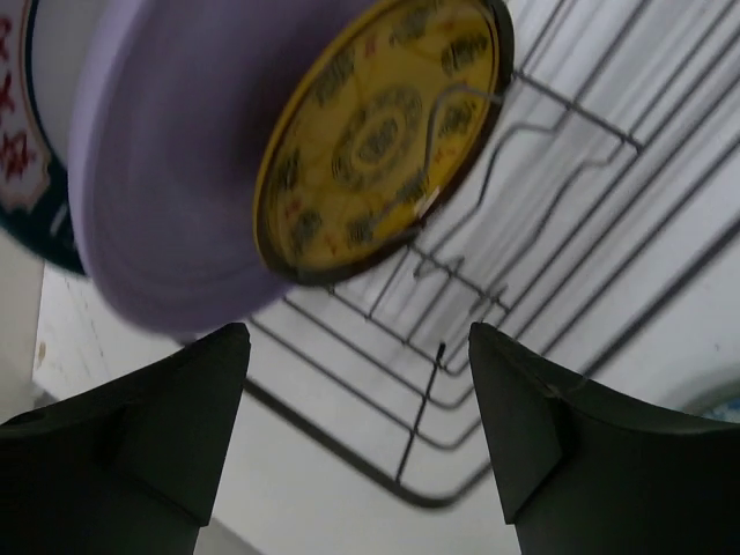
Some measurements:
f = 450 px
[request] Can you tell me whether point <286, 495> or point <46, 154> is closer to the camera?
[reply] point <46, 154>
[request] Work out how far point <286, 495> is from point <46, 154>. (in inches) Digits only.
[reply] 15.3
[request] Let me know the depth of point <4, 250>. (in inches) Digits only.
[reply] 15.5
[request] What depth would a depth sensor at the camera report for point <424, 155>? (in inches) Digits only.
[reply] 9.5
